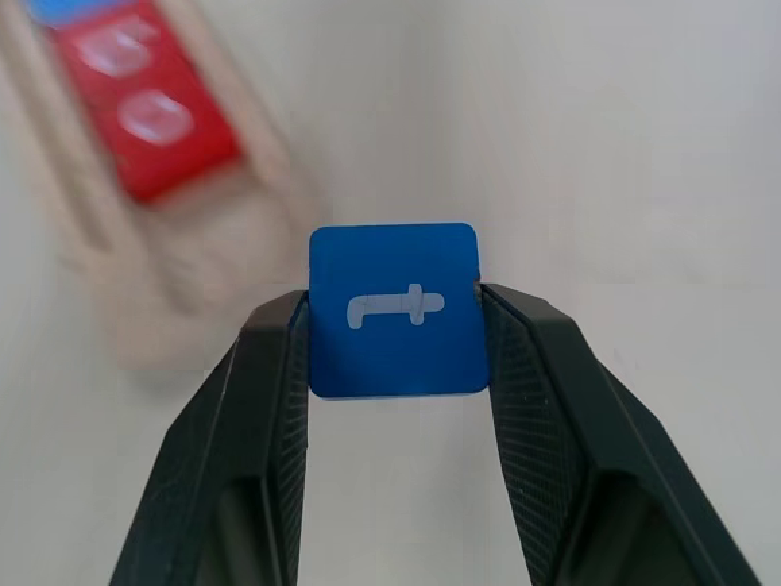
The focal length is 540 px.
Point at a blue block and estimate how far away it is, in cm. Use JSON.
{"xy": [395, 312], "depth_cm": 9.7}
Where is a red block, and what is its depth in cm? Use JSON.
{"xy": [165, 132], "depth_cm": 15.2}
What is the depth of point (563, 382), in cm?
6.6
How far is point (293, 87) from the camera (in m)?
0.164
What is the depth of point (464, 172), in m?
0.156
